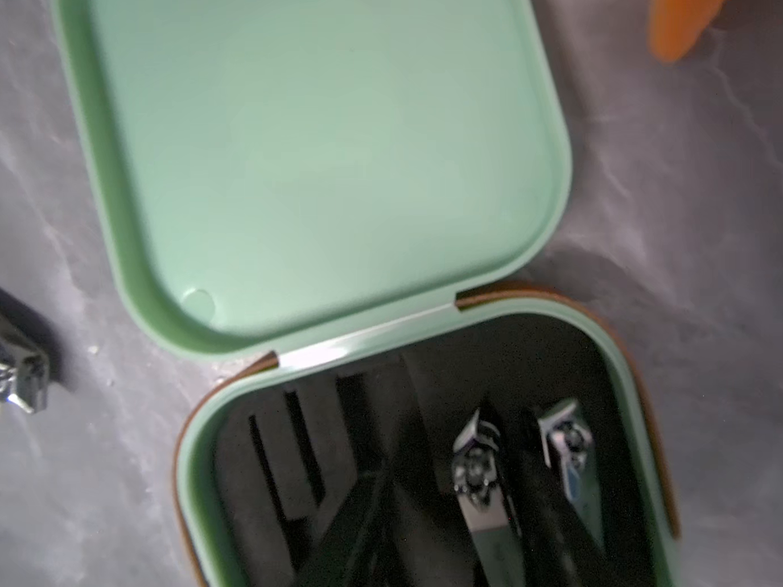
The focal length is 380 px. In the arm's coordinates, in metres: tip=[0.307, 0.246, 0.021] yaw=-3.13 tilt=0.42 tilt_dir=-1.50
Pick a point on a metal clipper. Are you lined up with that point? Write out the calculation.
Metal clipper: at (484, 491)
Where the gripper would land: (437, 469)
Offset right in the picture ~ 0.012 m
Offset up in the picture ~ -0.001 m
Picture right, in the arm's axes = (cos(yaw), sin(yaw)) = (cos(-3.13), sin(-3.13)) = (-1.000, -0.012)
Picture up, in the arm's axes = (-sin(yaw), cos(yaw)) = (0.012, -1.000)
Move = offset right * picture right + offset up * picture up = 0.012 * (-1.000, -0.012) + (-0.001) * (0.012, -1.000) = (-0.012, 0.001) m
New position = tip + move = (0.307, 0.246) + (-0.012, 0.001) = (0.295, 0.247) m
Length of the move = sqrt((-0.012)**2 + 0.001**2) = 0.012 m
Lined up (within 0.02 m)? 0.012 < 0.02, so yes
